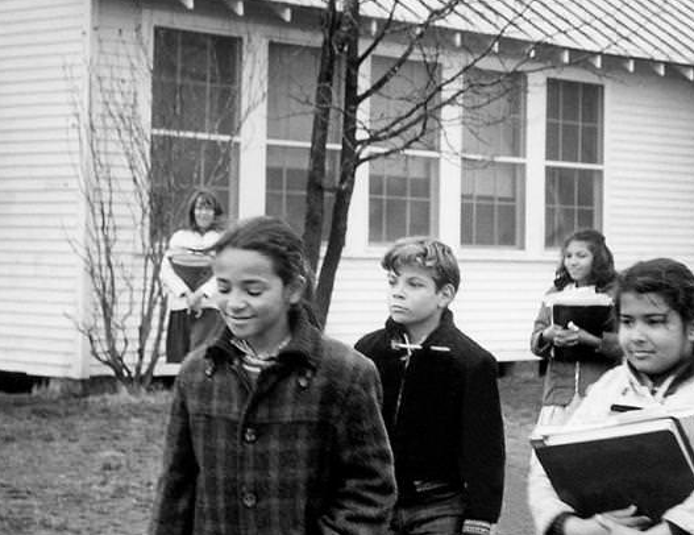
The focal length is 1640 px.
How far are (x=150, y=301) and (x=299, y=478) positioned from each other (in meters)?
10.9

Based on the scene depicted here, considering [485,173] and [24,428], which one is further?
[485,173]

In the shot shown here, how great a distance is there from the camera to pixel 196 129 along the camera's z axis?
15243 mm

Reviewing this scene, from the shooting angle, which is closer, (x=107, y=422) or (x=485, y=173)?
(x=107, y=422)

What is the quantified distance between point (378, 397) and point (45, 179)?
11826 mm

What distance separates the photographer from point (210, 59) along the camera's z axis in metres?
15.7

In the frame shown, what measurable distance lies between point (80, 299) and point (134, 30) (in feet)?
8.15

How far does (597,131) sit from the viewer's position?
63.5 ft

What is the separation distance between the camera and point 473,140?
18.1 metres

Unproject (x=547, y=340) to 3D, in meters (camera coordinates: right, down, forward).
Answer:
(0.92, 0.33, 7.48)

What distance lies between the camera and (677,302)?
3.76 meters

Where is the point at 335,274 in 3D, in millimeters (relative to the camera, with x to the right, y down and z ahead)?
(-107, 66, 15051)

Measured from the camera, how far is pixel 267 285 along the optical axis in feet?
12.3

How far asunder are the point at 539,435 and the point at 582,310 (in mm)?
3702

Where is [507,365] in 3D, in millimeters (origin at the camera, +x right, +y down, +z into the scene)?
(1822, 1113, 18565)

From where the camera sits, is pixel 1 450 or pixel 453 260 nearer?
pixel 453 260

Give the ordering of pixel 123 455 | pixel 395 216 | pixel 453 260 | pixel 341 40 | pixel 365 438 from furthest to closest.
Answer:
1. pixel 395 216
2. pixel 341 40
3. pixel 123 455
4. pixel 453 260
5. pixel 365 438

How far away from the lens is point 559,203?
18932 millimetres

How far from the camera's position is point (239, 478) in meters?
3.66

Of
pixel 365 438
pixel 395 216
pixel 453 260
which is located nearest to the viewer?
pixel 365 438

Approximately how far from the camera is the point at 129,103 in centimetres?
1471

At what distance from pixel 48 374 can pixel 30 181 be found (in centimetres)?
181

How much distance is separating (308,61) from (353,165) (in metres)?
3.28
